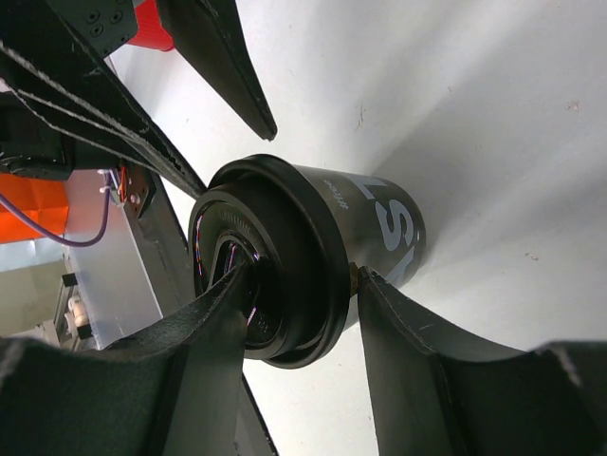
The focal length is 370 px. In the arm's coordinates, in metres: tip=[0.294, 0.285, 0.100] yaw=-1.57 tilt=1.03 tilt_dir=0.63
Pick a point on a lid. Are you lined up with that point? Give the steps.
Lid: at (285, 218)
Going straight down, the gripper lands at: (304, 272)
Gap right in the picture ≈ 0.009 m (measured in the arm's xy plane; from this camera angle, the point appears left of the landing spot)
Gap up in the picture ≈ 0.023 m
Picture right, in the arm's axes = (cos(yaw), sin(yaw)) = (cos(-1.57), sin(-1.57)) = (0.001, -1.000)
Picture up, in the arm's axes = (-sin(yaw), cos(yaw)) = (1.000, 0.001)
Move = gap right × picture right + gap up × picture up = 0.009 × (0.001, -1.000) + 0.023 × (1.000, 0.001) = (0.023, -0.009) m
New position = tip + move = (0.294, 0.285) + (0.023, -0.009) = (0.317, 0.276) m
Distance to move = √(0.023² + (-0.009)²) = 0.025 m
Lined up (within 0.02 m)? 0.025 ≥ 0.02, so no
